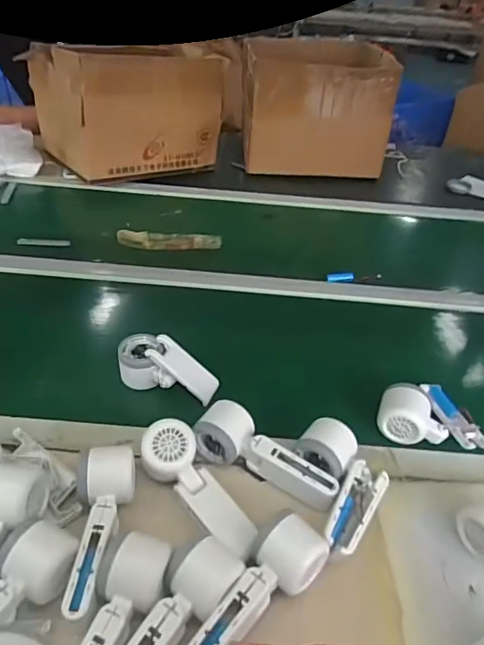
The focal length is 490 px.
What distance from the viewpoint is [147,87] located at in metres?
1.020

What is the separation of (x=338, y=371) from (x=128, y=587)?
0.422m

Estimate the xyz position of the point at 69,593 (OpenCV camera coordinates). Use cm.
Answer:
(-14.7, 23.1, 41.3)

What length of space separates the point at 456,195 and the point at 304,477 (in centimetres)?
97.4

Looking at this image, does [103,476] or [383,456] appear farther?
[383,456]

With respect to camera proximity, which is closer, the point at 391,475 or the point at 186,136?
the point at 391,475

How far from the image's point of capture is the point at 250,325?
2.555 ft

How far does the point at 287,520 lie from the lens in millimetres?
460

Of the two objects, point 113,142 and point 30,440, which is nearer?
point 30,440

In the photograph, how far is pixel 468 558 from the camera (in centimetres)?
48.3

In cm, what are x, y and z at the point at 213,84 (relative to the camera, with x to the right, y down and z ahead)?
(-6.4, -53.9, 110.0)

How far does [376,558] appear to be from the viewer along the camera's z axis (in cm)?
48.3

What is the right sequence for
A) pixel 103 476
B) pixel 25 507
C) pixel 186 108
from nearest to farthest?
pixel 25 507, pixel 103 476, pixel 186 108

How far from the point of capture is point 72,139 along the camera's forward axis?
1.051 m

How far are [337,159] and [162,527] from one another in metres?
0.979

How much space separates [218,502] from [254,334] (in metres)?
0.326

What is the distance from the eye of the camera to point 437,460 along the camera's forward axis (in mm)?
573

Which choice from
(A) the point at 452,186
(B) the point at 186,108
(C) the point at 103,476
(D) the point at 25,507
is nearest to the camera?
(D) the point at 25,507

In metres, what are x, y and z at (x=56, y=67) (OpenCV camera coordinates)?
(-0.383, -0.525, 1.002)

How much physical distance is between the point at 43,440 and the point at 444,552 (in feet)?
1.469

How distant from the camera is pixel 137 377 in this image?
2.060 ft

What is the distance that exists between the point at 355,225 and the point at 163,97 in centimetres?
50.4

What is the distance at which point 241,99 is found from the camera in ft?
3.765
